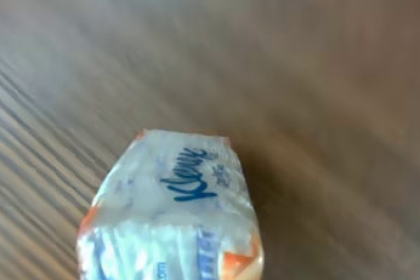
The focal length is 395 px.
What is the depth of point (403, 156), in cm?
9.5
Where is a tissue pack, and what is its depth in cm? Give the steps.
Position in the image: (171, 264)
Endpoints: (79, 269), (262, 269)
Apparent span = 262 − 79 = 183 px
Physical span ≈ 2.9 cm
Distance from the camera = focal length × physical span ÷ apparent span = 395 × 2.9 ÷ 183 = 6.3 cm
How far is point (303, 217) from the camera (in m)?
0.109
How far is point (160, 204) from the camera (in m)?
0.067
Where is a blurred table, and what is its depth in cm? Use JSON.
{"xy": [415, 118], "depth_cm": 9.2}
